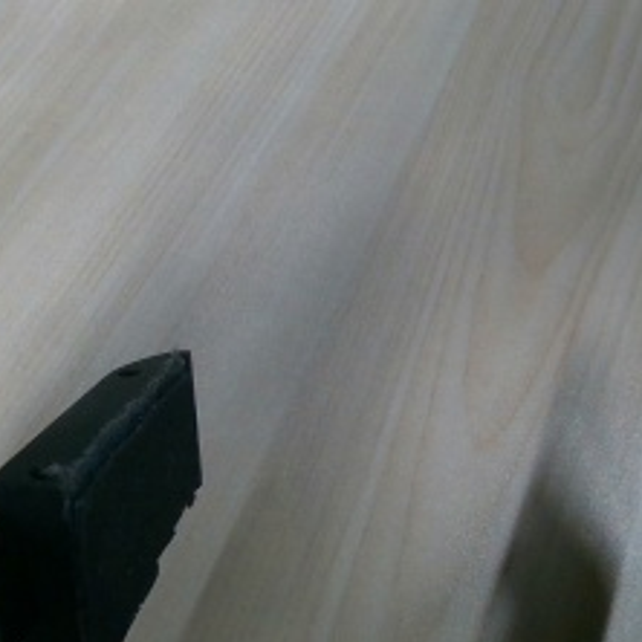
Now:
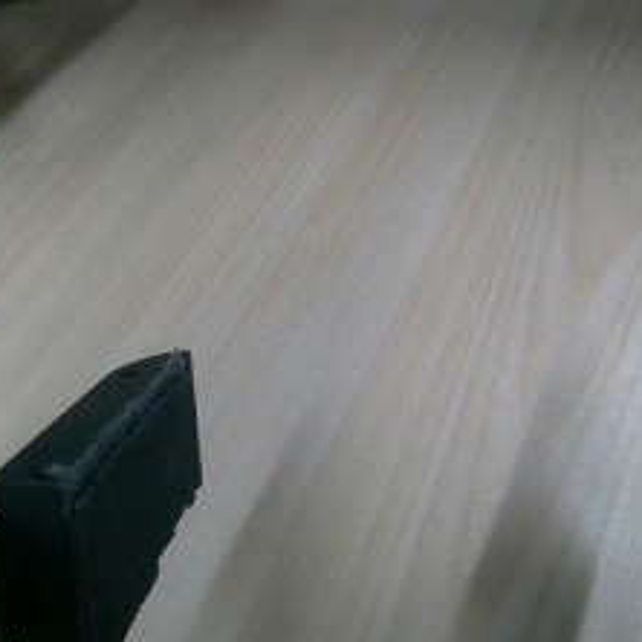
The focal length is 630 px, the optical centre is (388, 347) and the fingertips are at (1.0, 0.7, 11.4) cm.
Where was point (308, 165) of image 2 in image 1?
[239, 164]
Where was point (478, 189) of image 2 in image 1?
[419, 180]
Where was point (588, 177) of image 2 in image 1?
[535, 162]
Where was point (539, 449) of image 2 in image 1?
[483, 455]
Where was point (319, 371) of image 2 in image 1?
[254, 381]
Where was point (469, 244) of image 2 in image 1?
[410, 239]
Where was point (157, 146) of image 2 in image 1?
[80, 152]
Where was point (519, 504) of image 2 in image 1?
[475, 513]
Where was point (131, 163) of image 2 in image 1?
[53, 172]
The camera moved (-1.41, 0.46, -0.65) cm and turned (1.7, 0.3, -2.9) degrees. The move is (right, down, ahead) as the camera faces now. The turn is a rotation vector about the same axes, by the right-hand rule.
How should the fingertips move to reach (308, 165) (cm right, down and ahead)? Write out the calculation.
In image 1: (239, 164)
Lens distortion: small
With the camera's turn undone = (239, 164) rotated by (-1.7, -0.3, 2.9) degrees = (246, 177)
Shift in x = 246 − 308 = -62 px
Pixels from centre = 246 − 388 = -142 px
Depth = (focal length × move right − pixels from centre × move ahead) / shift = (630 × (-1.41) − (-142) × (-0.65)) / (-62) = (-888.3 − 92.3) / (-62) = -980.6 / (-62) = 15.8 cm
Right of the camera = (x − centre x) × depth / focal length = (308 − 388) × 15.8 / 630 = -2.0 cm
Down from the camera = (y − centre y) × depth / focal length = (165 − 347) × 15.8 / 630 = -4.6 cm
Offset = (right, down, depth) − fingertips = (-2.0, -4.6, 15.8) − (1.0, 0.7, 11.4) = (-3.0, -5.3, 4.4) cm
Would the fingertips close on that exact spot? no
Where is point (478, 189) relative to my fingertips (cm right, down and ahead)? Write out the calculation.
In image 1: (419, 180)
Lens distortion: small
With the camera's turn undone = (419, 180) rotated by (-1.7, -0.3, 2.9) degrees = (423, 202)
Shift in x = 423 − 478 = -55 px
Pixels from centre = 423 − 388 = 35 px
Depth = (focal length × move right − pixels from centre × move ahead) / shift = (630 × (-1.41) − 35 × (-0.65)) / (-55) = (-888.3 − (-22.75)) / (-55) = -865.55 / (-55) = 15.7 cm
Right of the camera = (x − centre x) × depth / focal length = (478 − 388) × 15.7 / 630 = 2.2 cm
Down from the camera = (y − centre y) × depth / focal length = (189 − 347) × 15.7 / 630 = -3.9 cm
Offset = (right, down, depth) − fingertips = (2.2, -3.9, 15.7) − (1.0, 0.7, 11.4) = (1.2, -4.6, 4.3) cm
Would the fingertips close on that exact spot? no
